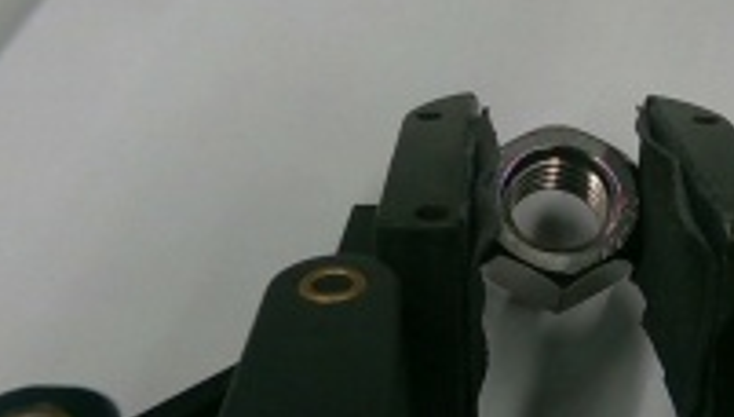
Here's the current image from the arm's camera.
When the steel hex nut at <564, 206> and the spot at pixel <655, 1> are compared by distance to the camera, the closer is the steel hex nut at <564, 206>.
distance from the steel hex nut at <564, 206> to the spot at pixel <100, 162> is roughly 7.2 centimeters
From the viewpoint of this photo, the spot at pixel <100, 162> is 13.1 centimeters away.
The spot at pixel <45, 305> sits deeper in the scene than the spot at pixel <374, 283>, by 4.8 centimeters.
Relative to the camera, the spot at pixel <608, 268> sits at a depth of 9.0 centimeters.
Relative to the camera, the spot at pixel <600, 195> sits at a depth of 9.5 centimeters.
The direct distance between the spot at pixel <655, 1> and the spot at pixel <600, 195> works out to 5.5 centimeters.
